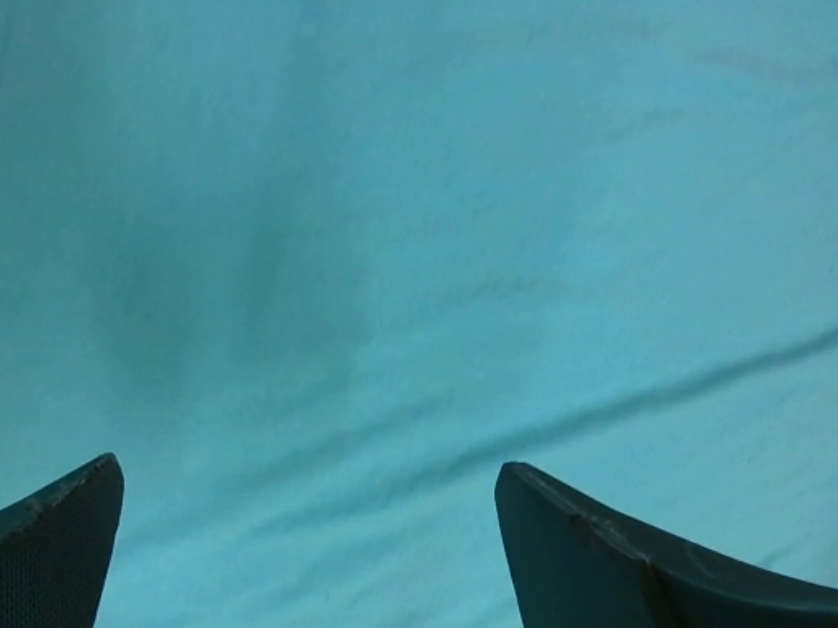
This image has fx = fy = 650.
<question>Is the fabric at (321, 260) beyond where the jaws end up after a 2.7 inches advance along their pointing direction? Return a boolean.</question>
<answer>true</answer>
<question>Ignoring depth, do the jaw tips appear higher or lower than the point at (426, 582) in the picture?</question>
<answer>higher</answer>
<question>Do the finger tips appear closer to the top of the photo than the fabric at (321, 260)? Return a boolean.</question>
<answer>false</answer>
